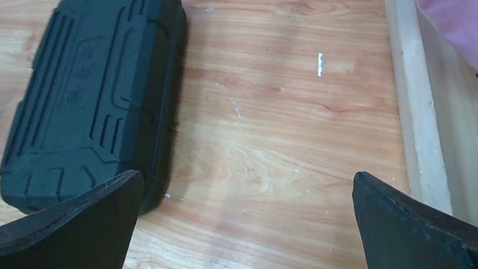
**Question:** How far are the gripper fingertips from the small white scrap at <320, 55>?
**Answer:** about 224 millimeters

